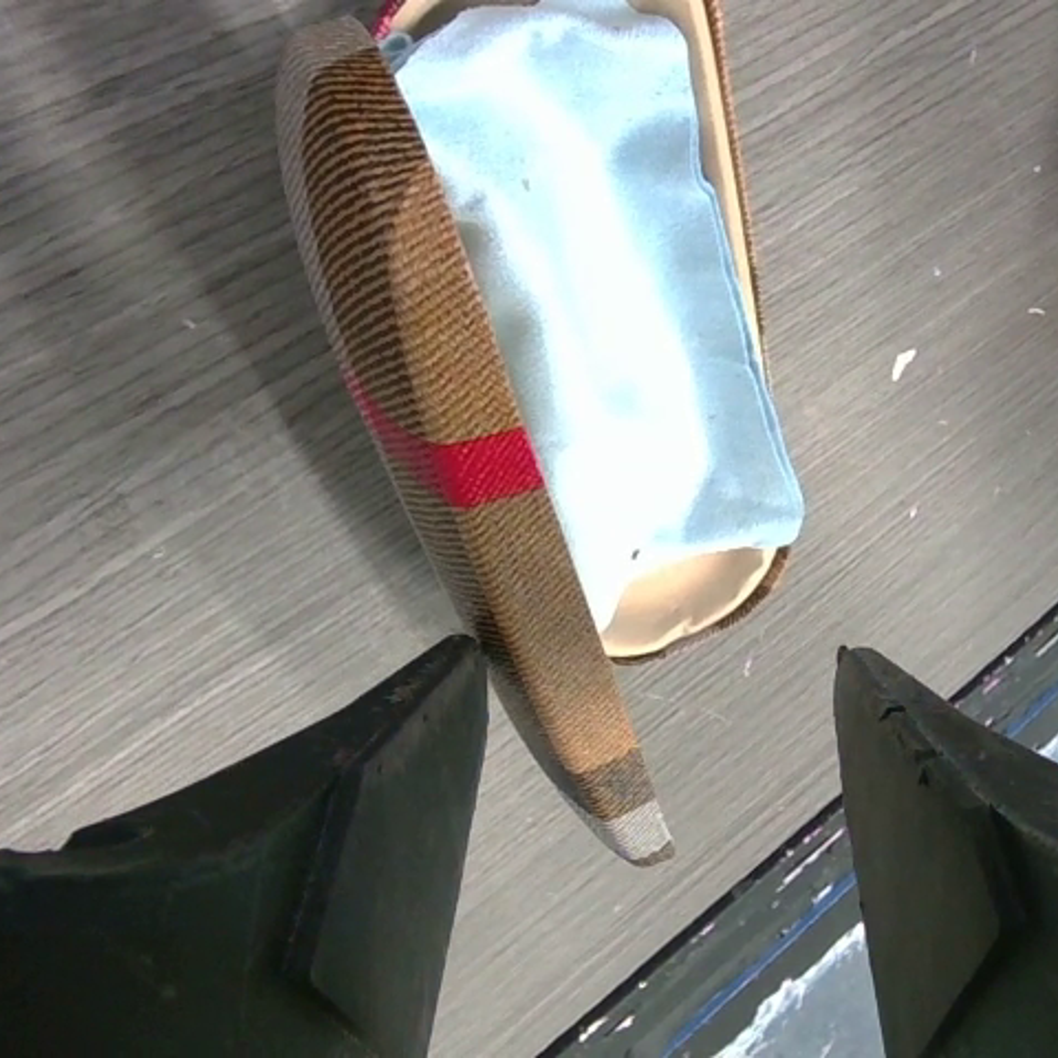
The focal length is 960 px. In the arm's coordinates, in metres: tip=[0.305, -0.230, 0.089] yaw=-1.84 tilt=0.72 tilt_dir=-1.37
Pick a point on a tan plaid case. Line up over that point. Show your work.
Tan plaid case: pixel (382, 254)
Spot straight below the gripper: (442, 469)
Offset right in the picture ~ -0.029 m
Offset up in the picture ~ 0.065 m
Picture right, in the arm's axes = (cos(yaw), sin(yaw)) = (cos(-1.84), sin(-1.84)) = (-0.266, -0.964)
Picture up, in the arm's axes = (-sin(yaw), cos(yaw)) = (0.964, -0.266)
Move = offset right * picture right + offset up * picture up = -0.029 * (-0.266, -0.964) + 0.065 * (0.964, -0.266) = (0.070, 0.011) m
Goal = tip + move = (0.305, -0.230) + (0.070, 0.011) = (0.375, -0.219) m
Distance to move = sqrt(0.070**2 + 0.011**2) = 0.071 m
Already lined up (within 0.02 m)? 0.071 >= 0.02, so no
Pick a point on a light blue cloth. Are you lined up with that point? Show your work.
Light blue cloth: pixel (545, 89)
Spot straight below the gripper: (442, 469)
Offset right in the picture ~ 0.020 m
Offset up in the picture ~ 0.073 m
Picture right, in the arm's axes = (cos(yaw), sin(yaw)) = (cos(-1.84), sin(-1.84)) = (-0.266, -0.964)
Picture up, in the arm's axes = (-sin(yaw), cos(yaw)) = (0.964, -0.266)
Move = offset right * picture right + offset up * picture up = 0.020 * (-0.266, -0.964) + 0.073 * (0.964, -0.266) = (0.065, -0.039) m
Goal = tip + move = (0.305, -0.230) + (0.065, -0.039) = (0.370, -0.269) m
Distance to move = sqrt(0.065**2 + (-0.039)**2) = 0.076 m
Lined up (within 0.02 m)? 0.076 >= 0.02, so no
